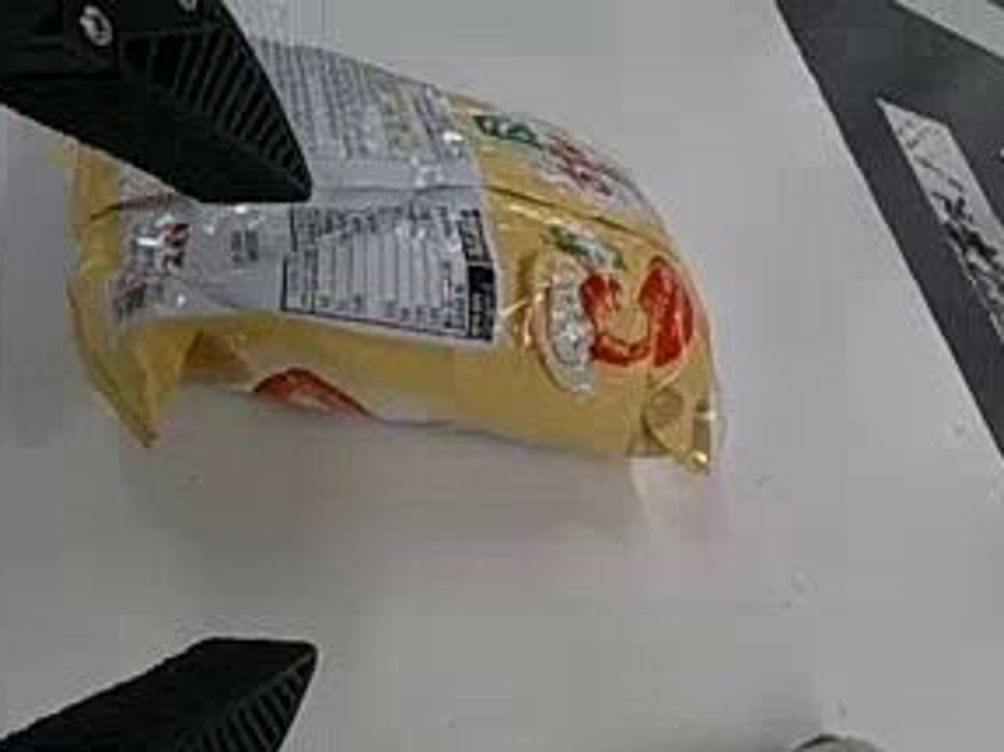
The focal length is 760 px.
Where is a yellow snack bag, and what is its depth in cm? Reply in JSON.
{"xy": [463, 295], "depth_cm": 24.0}
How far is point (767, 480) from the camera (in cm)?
37.3
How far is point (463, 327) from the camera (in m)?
0.24
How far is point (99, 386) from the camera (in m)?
0.21
